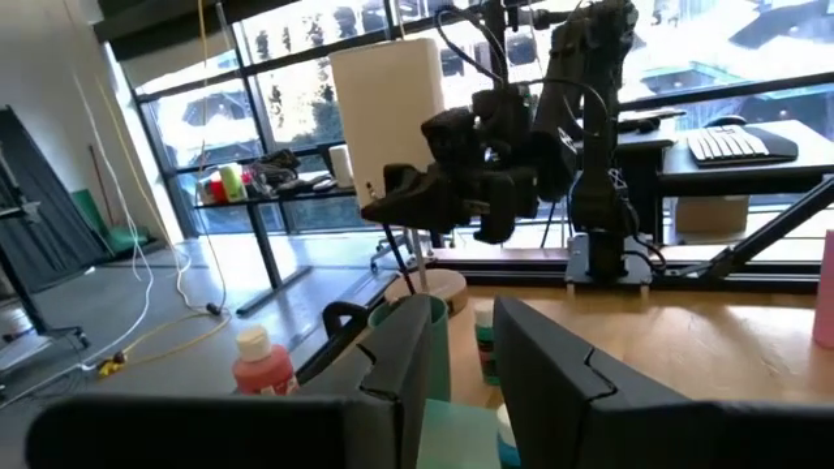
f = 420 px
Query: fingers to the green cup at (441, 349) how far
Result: Looks like 344 millimeters.
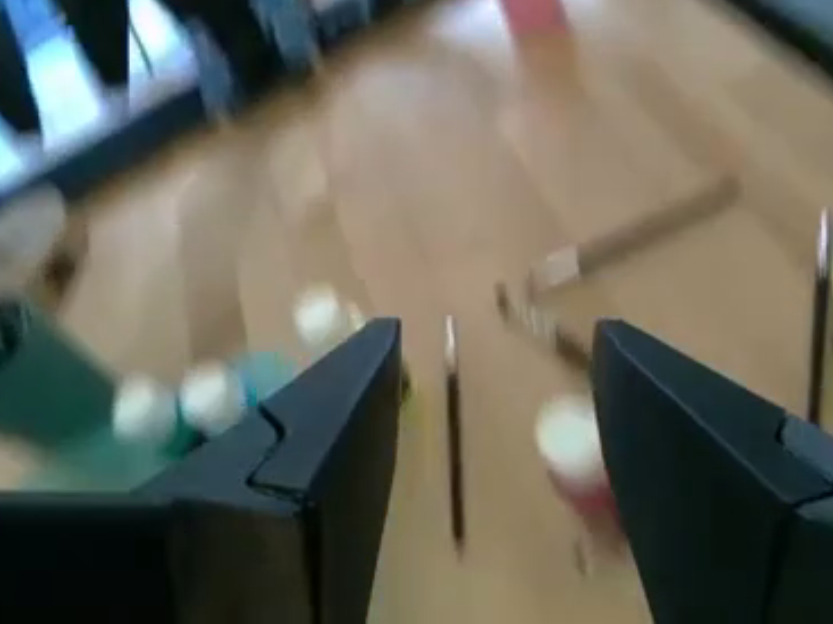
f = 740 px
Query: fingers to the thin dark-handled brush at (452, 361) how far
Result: Looks like 344 millimeters.
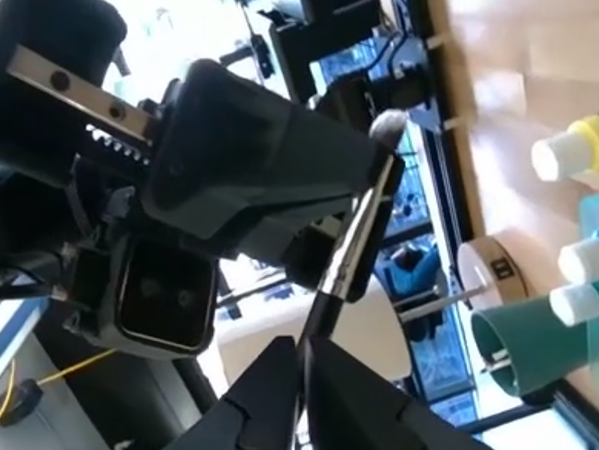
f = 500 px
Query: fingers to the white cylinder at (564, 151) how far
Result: Looks like 275 millimeters.
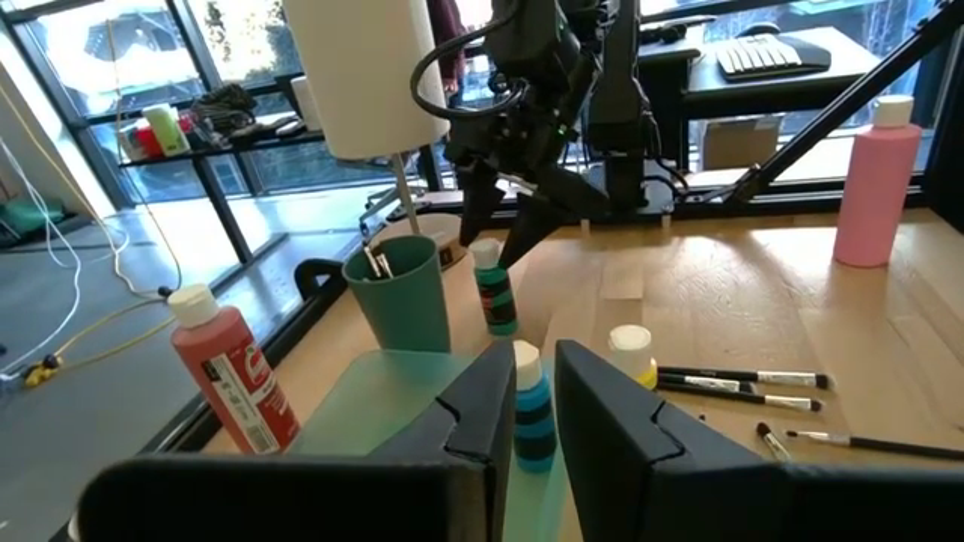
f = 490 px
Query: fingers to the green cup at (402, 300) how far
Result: Looks like 309 millimeters.
